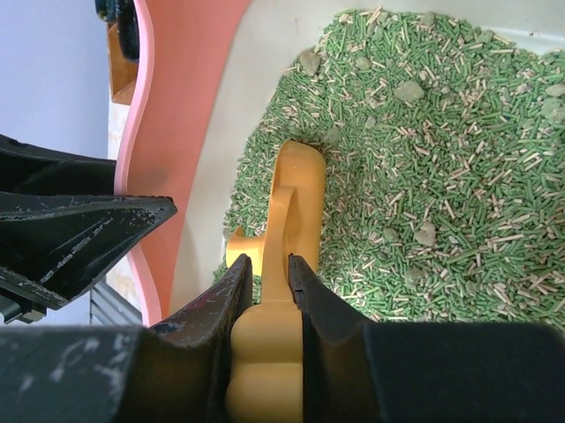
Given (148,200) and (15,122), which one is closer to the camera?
(148,200)

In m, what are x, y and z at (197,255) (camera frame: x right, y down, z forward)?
(-0.072, 0.034, 0.292)

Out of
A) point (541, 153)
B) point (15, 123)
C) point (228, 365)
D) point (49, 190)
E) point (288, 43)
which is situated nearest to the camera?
point (228, 365)

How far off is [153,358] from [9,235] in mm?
173

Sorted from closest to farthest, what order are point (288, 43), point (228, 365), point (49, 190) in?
1. point (228, 365)
2. point (49, 190)
3. point (288, 43)

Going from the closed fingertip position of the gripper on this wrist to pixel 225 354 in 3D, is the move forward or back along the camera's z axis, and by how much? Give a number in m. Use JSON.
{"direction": "back", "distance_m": 0.067}

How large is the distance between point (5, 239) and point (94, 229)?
0.127ft

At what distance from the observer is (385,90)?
215 millimetres

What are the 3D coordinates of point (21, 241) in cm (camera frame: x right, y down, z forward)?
(-13.2, 1.4, 17.3)

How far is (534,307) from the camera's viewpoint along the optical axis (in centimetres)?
16.0

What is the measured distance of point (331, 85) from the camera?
9.75 inches

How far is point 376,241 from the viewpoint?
197mm

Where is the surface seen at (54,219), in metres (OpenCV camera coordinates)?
(-0.114, 0.003, 0.171)

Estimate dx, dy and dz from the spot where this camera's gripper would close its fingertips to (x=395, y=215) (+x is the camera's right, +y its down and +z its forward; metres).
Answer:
(0.067, -0.020, 0.043)

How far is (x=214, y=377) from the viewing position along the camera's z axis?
68mm

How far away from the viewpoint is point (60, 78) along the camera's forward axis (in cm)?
55.8

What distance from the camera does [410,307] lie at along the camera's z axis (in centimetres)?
18.4

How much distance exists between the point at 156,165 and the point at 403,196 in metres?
0.149

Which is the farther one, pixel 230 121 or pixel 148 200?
pixel 230 121

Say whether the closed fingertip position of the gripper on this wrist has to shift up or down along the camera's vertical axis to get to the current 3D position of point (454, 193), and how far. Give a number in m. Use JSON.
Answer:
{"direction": "up", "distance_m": 0.031}

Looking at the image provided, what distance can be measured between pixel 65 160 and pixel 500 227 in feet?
0.774

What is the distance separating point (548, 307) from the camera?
16.0 cm

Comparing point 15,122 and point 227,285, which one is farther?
point 15,122

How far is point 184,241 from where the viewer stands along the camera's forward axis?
276 millimetres

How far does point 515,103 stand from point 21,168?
0.267 metres

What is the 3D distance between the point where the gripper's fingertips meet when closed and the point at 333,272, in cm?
9.1

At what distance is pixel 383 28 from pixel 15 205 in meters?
0.220
